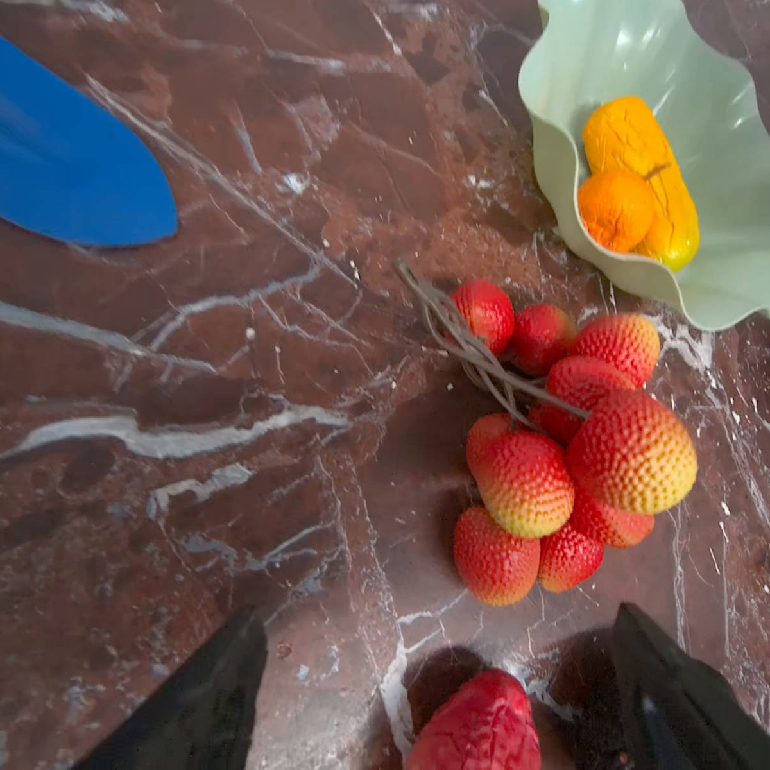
(1) When the fruit bowl located at column 617, row 49 is dragged toward the photo's centre, which side of it leads, right or left?
Solution: Left.
(2) If you guide a person facing the camera toward the fruit bowl located at column 617, row 49 by clock directions, with 12 straight ahead, is it closer to 3 o'clock or 9 o'clock?
Solution: 9 o'clock.
